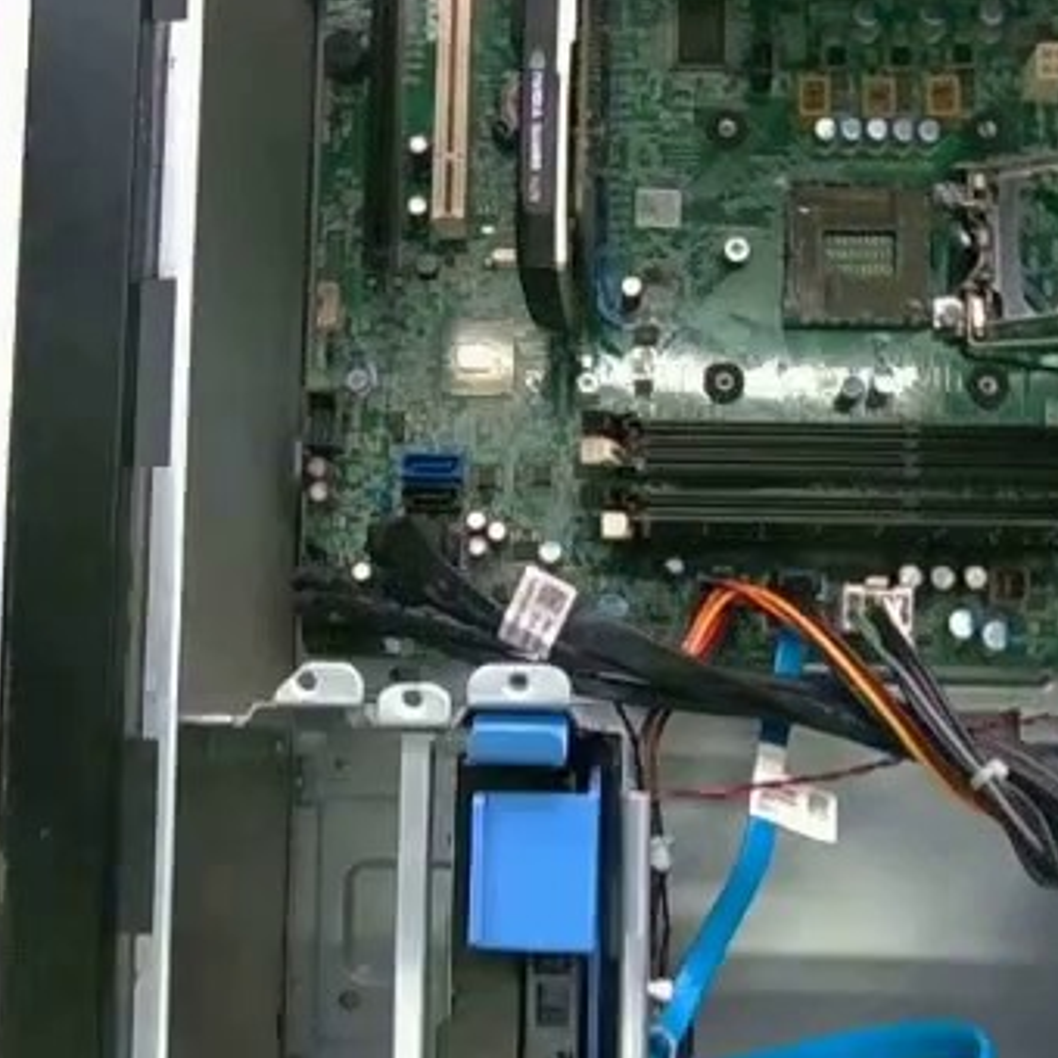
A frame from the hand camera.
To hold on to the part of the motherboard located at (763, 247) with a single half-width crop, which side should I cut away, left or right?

left

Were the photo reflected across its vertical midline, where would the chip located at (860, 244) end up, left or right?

left

